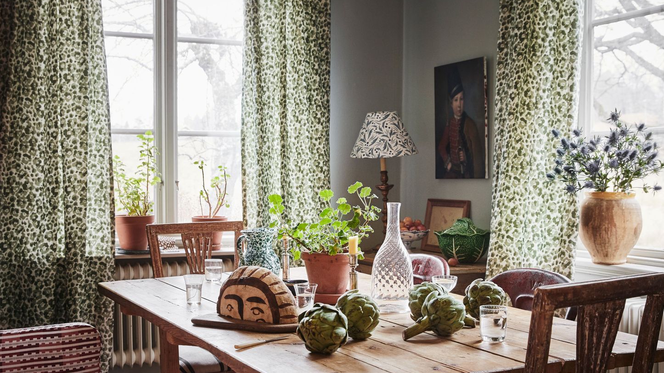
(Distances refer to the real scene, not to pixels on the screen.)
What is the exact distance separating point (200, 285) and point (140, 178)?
1775 millimetres

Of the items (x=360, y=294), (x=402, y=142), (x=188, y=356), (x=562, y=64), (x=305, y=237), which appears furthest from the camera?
(x=402, y=142)

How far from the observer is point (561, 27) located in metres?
3.47

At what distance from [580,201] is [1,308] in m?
2.90

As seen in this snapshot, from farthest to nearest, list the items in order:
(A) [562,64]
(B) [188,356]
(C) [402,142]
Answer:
(C) [402,142]
(A) [562,64]
(B) [188,356]

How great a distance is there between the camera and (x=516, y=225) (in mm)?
3630

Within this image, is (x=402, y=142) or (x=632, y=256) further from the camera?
(x=402, y=142)

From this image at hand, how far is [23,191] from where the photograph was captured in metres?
3.63

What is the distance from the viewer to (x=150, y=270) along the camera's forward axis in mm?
3952

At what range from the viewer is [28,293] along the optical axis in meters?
3.65

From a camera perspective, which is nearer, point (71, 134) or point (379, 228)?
point (71, 134)

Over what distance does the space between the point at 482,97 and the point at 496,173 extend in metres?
0.53

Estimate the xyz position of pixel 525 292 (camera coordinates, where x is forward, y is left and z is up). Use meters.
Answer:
(2.71, -0.71, -0.39)

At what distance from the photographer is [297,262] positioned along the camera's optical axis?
3592 mm

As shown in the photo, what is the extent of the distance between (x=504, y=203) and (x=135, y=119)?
2.08 meters

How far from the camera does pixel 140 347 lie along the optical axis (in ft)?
13.0

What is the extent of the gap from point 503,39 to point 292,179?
1.41 meters

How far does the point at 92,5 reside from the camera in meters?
3.74

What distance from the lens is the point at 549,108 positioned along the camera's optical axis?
3532 millimetres

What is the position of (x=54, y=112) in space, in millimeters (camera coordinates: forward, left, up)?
(3663, 1398, 373)

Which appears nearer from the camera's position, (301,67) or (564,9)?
(564,9)

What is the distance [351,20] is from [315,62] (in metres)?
0.49

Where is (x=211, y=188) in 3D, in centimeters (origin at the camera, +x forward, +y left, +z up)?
(430, 71, -1)
